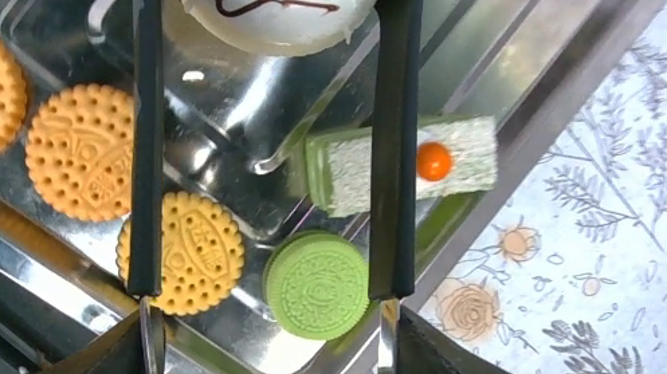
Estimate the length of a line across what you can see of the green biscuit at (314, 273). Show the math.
True size ≈ 4.5 cm
Edges: (313, 232), (317, 339)
Apparent size = sqrt((317 - 313)^2 + (339 - 232)^2) = 107 px
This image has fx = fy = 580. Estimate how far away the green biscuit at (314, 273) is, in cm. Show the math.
Depth = focal length * true size / apparent size = 580 * 4.5 / 107 = 24.4 cm
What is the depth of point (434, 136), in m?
0.21
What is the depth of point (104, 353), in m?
0.11
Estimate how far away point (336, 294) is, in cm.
24.2
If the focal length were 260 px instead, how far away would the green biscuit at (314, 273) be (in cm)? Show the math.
Depth = focal length * true size / apparent size = 260 * 4.5 / 107 = 10.9 cm
